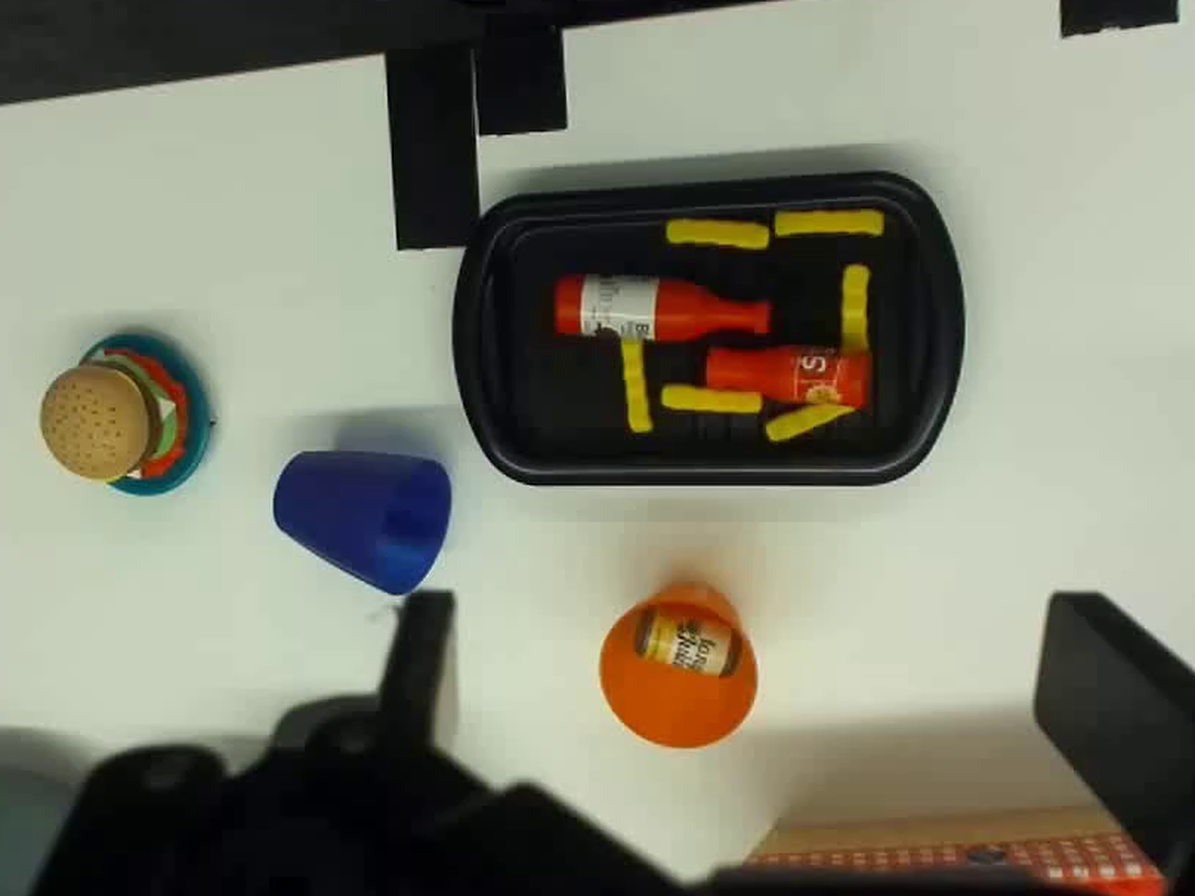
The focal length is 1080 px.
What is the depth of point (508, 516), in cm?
62.8
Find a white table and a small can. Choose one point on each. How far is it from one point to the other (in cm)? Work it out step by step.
White table: pixel (1138, 175), depth: about 51.6 cm
Small can: pixel (688, 642), depth: about 55.0 cm
Gap across the image: about 30.9 cm
Depth gap = 55.0 - 51.6 = 3.4 cm
Straight-line distance = sqrt(gap across the image^2 + depth gap^2) = sqrt(30.9^2 + 3.4^2) = 31.1 cm
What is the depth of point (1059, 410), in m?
0.55
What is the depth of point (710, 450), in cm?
57.7
